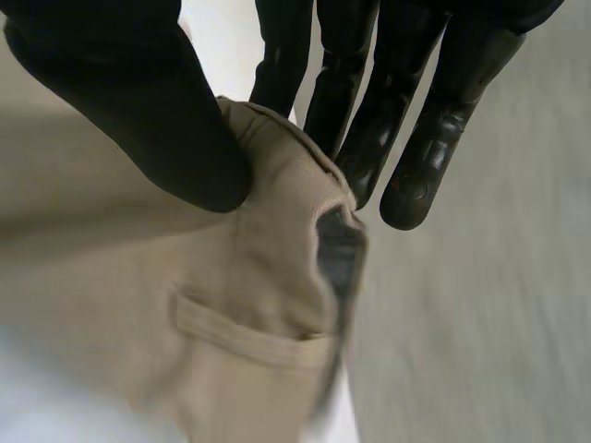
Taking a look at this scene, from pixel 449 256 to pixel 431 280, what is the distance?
0.147 feet

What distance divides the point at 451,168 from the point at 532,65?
0.175 meters

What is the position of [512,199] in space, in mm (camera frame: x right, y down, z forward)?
(310, -26, 509)

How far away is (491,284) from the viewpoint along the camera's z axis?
0.515 metres

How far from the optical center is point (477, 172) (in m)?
0.530

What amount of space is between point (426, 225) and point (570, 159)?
0.204m

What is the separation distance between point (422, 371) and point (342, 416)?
140 millimetres

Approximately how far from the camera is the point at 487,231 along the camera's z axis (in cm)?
52.1

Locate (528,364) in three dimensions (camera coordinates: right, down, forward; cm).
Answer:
(32.2, 19.9, 49.1)

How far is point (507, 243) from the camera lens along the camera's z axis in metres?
0.509

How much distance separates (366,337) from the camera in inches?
23.35

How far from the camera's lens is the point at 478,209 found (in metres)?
0.527

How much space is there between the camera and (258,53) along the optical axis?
59.3cm

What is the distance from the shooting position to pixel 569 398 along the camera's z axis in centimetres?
47.0

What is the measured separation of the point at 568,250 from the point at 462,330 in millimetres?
177

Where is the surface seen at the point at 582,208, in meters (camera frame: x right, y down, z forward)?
(0.380, -0.014, 0.472)

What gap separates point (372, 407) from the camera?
22.95 inches

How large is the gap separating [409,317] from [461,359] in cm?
9.0
